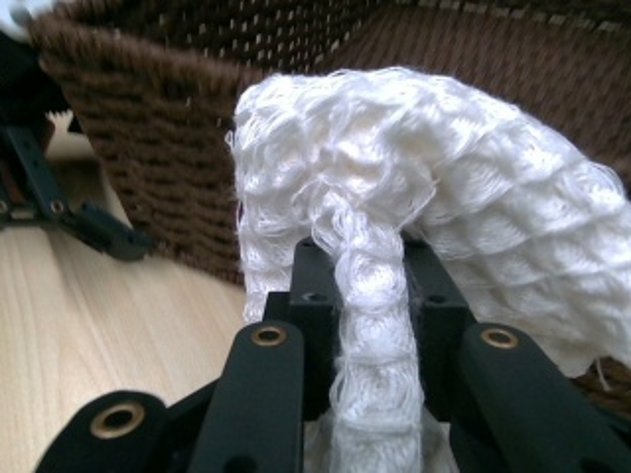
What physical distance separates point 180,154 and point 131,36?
2.49 inches

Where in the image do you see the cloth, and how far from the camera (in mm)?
(452, 198), 88 mm

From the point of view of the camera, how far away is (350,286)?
81 mm

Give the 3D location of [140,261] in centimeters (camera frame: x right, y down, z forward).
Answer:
(-9.7, 1.4, 23.9)

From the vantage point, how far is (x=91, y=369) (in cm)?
19.8

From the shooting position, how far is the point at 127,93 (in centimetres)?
15.0

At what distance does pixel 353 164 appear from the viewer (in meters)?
0.086

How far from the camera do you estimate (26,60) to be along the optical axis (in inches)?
7.59

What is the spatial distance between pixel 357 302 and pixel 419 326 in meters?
0.012

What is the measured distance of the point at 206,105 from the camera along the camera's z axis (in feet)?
0.446

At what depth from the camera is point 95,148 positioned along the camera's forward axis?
7.38 inches

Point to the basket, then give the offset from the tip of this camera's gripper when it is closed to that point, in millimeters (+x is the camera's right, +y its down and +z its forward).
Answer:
(156, 129), offset (-68, -46, 46)

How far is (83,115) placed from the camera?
0.172 m

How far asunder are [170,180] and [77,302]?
0.311 ft

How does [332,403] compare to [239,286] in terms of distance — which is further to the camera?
[239,286]

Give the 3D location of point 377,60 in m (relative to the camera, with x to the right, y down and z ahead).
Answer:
(0.053, -0.151, 0.367)

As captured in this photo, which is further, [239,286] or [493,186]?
[239,286]

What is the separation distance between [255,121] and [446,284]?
0.051m

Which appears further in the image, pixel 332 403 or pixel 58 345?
pixel 58 345
